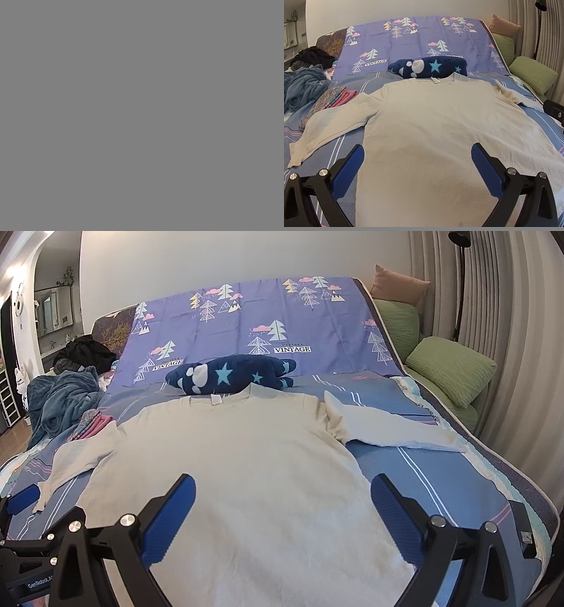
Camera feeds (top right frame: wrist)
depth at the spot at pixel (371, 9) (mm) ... 976
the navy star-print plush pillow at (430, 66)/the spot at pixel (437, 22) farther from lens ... spot at pixel (437, 22)
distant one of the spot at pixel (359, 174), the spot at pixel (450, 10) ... spot at pixel (450, 10)
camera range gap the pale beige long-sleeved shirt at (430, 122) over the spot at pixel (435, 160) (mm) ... 82
